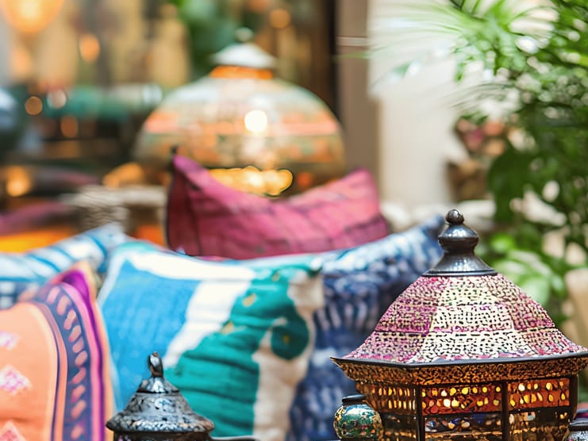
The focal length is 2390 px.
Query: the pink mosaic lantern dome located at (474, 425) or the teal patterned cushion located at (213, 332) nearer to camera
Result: The pink mosaic lantern dome, it seems.
